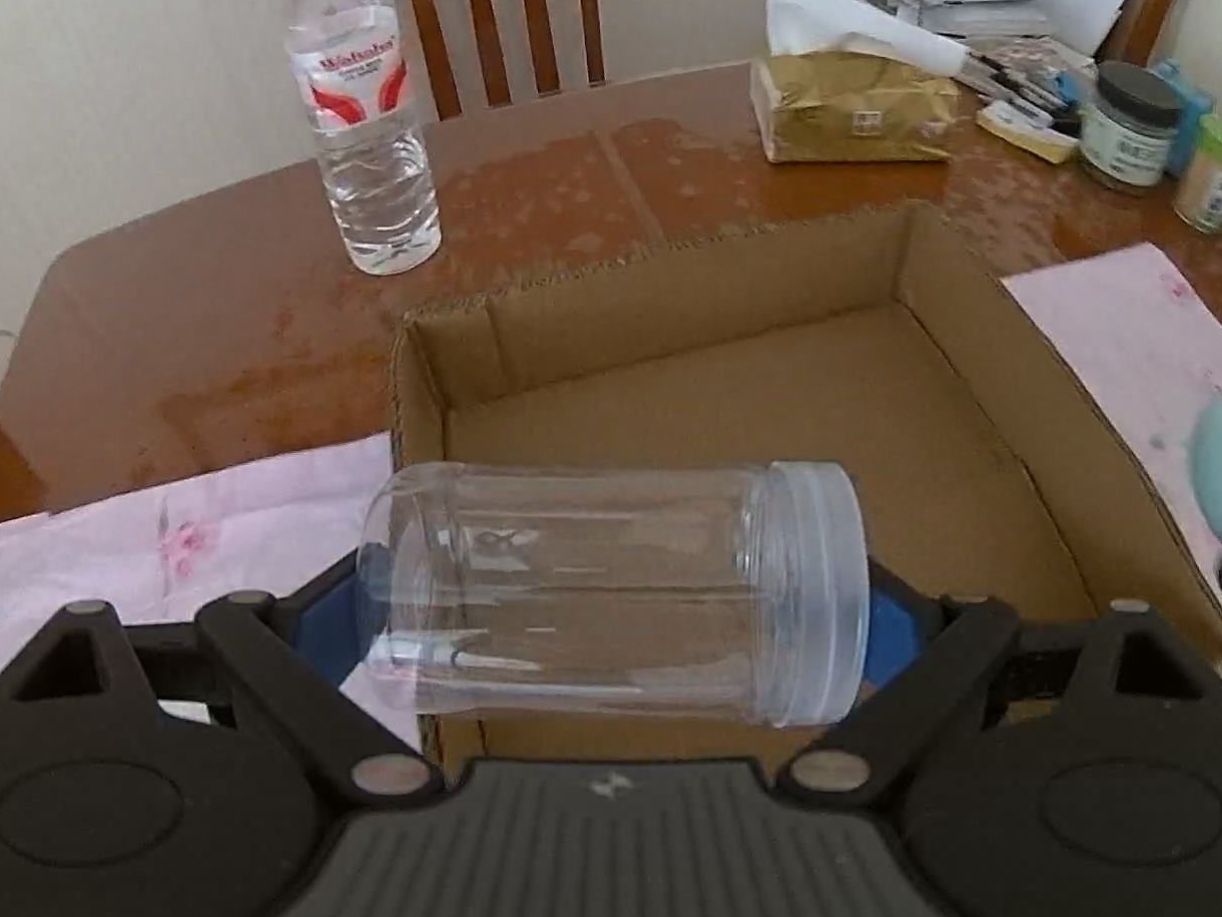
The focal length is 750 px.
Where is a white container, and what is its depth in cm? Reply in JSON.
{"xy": [710, 592], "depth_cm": 12.0}
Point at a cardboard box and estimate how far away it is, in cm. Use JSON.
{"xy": [866, 340], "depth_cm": 35.3}
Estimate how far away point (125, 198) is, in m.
1.116
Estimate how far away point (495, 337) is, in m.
0.321
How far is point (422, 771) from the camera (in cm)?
6.0
